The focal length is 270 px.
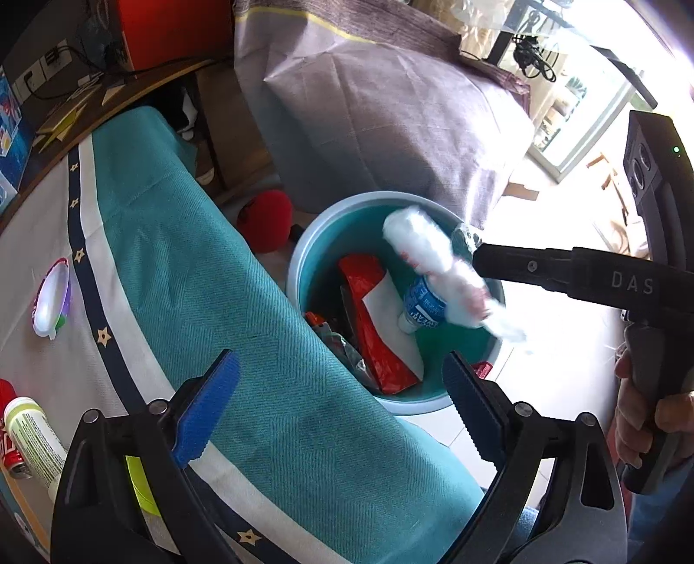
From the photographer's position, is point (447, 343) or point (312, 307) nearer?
point (447, 343)

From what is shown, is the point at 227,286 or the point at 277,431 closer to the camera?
the point at 277,431

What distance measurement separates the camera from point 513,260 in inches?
4.64

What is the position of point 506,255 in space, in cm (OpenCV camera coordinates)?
(8.9, -1.4, 12.1)

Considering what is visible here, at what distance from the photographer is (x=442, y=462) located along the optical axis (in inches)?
6.16

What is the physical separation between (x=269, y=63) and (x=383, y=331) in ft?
1.412

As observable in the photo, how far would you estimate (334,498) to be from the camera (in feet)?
0.426

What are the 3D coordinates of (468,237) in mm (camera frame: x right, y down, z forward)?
(132, -45, 248)

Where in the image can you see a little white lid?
[50,300]

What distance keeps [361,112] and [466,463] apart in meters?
0.840

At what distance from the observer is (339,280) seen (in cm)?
36.9

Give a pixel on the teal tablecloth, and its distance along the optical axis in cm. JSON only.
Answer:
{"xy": [226, 304], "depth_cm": 16.8}

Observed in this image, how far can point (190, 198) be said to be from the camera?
19.5 centimetres

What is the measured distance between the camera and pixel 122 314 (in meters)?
0.152

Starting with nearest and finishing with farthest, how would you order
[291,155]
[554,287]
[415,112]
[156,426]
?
[156,426], [554,287], [415,112], [291,155]

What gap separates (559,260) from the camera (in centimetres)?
9.3

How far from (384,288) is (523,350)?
0.685 metres

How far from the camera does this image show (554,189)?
3.643ft

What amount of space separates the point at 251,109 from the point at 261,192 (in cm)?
28.0
